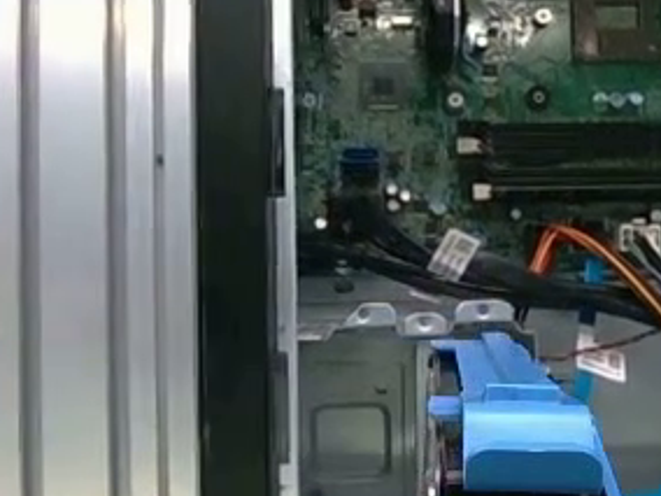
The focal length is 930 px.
Depth estimate for the spot at <538, 229>, please. Measure in m. Just the number.
Answer:
0.403
Depth estimate for the spot at <603, 64>, please. Measure in m. Just the number.
Answer:
0.418
Depth estimate for the spot at <492, 19>, please. Measure in m. Just the number.
Answer:
0.420
Depth estimate for the spot at <126, 294>, please. Measure in m. Just the number.
Answer:
0.445
Depth estimate for the spot at <620, 341>, please. Measure in m. Just the number.
Answer:
0.369
